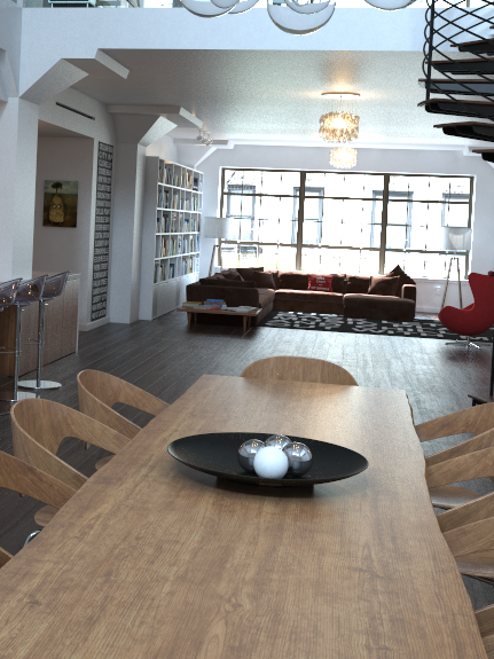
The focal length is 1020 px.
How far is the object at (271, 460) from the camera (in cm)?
293.1
